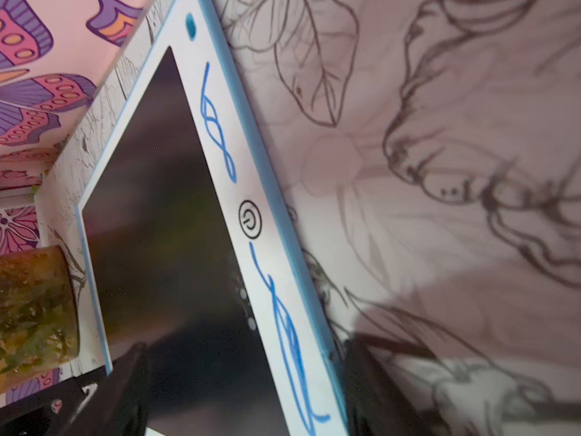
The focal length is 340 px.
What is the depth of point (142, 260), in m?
0.216
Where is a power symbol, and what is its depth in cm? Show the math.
Location: (249, 219)
Opposite edges: (244, 201), (256, 237)
Size in the image = √((256 - 244)² + (237 - 201)²) = 38 px
Real size ≈ 1.3 cm
Depth = focal length × real size / size in the image = 340 × 1.3 / 38 = 11.6 cm
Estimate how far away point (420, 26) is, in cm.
7.4
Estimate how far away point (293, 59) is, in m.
0.103
